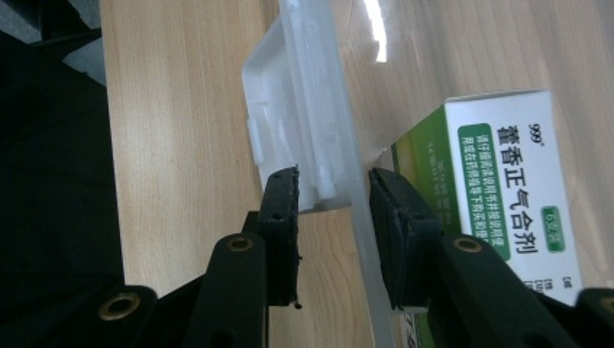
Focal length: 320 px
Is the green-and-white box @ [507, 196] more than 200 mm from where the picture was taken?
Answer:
Nope
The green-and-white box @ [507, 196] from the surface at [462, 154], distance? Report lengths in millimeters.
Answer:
16
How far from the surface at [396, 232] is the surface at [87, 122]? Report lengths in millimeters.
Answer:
234
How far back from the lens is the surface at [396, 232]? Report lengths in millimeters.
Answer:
76
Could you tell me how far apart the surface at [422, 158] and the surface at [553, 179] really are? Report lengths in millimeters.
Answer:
36
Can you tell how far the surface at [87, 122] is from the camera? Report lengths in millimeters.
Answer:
221
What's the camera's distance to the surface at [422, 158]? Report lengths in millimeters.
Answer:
107
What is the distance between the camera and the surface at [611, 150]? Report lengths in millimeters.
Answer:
174
